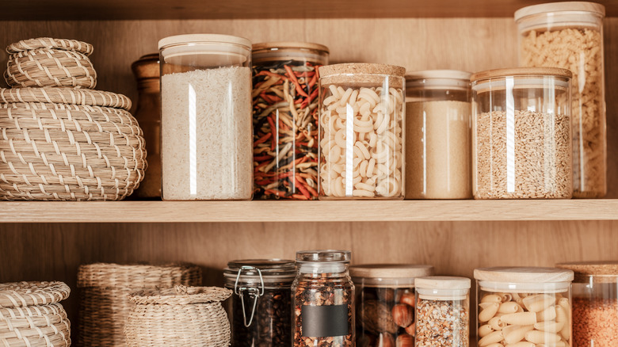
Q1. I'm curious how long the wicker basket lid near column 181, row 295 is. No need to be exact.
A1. It's 11 cm long.

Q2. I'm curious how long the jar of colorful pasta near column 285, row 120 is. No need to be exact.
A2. It's 18 cm long.

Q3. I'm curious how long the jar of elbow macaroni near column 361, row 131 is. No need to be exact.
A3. It's 15 cm long.

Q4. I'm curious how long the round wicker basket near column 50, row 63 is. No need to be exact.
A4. It's 9 cm long.

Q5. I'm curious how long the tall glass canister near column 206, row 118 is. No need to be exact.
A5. It's 18 cm long.

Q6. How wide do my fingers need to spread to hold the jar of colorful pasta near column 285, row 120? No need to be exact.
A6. About 7 cm.

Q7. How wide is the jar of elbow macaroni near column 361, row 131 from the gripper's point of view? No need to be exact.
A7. The jar of elbow macaroni near column 361, row 131: about 9 cm.

